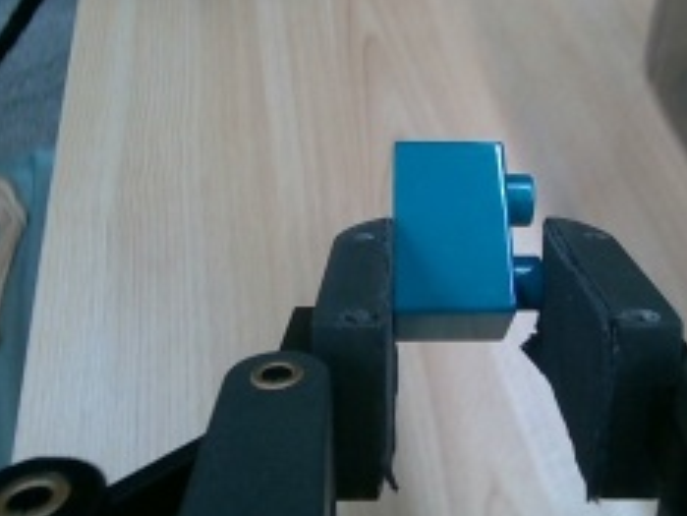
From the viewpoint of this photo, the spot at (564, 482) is 6.5 in away.
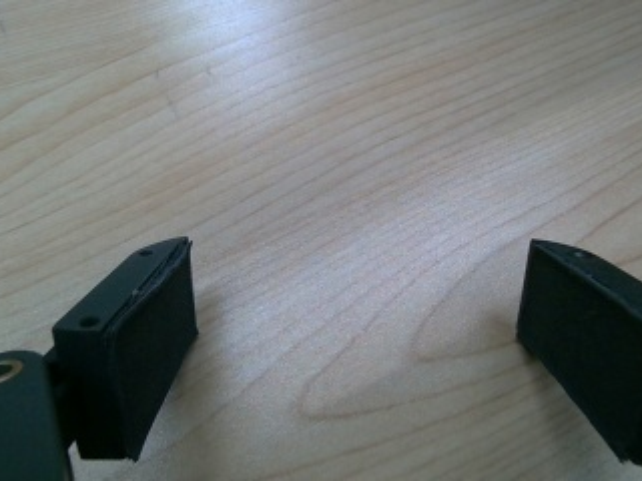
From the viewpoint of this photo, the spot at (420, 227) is 4.6 in away.
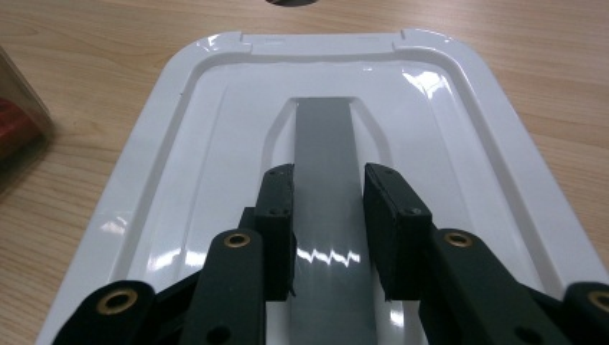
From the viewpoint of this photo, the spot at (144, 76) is 7.0 in away.
